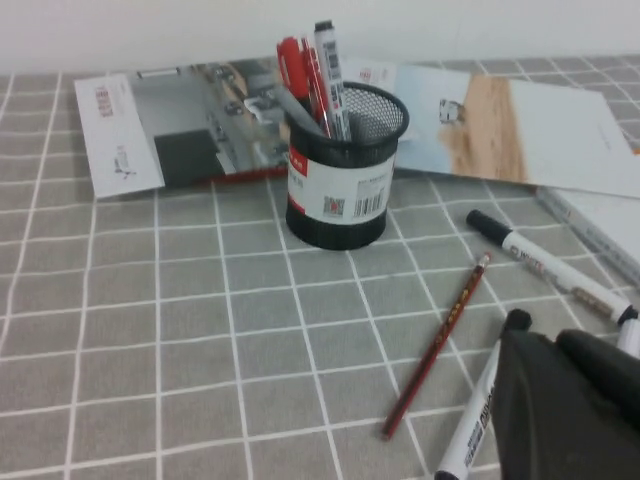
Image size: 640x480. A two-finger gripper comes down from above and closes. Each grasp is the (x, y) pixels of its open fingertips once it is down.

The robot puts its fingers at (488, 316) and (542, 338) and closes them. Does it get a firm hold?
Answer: Yes

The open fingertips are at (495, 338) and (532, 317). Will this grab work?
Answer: Yes

